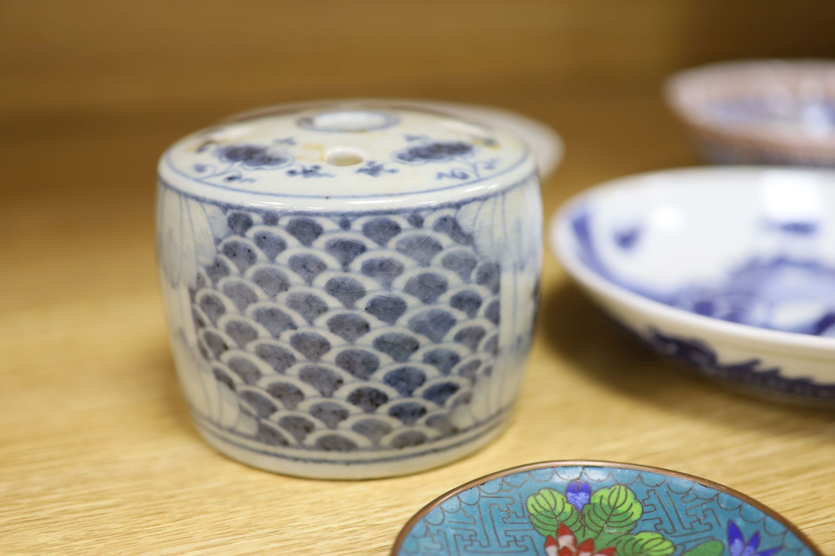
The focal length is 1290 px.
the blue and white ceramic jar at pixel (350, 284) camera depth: 28.9 cm
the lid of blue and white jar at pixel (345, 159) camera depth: 29.9 cm
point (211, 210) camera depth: 29.2 cm
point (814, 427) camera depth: 34.1 cm
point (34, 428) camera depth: 34.8 cm
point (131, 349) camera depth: 39.5 cm
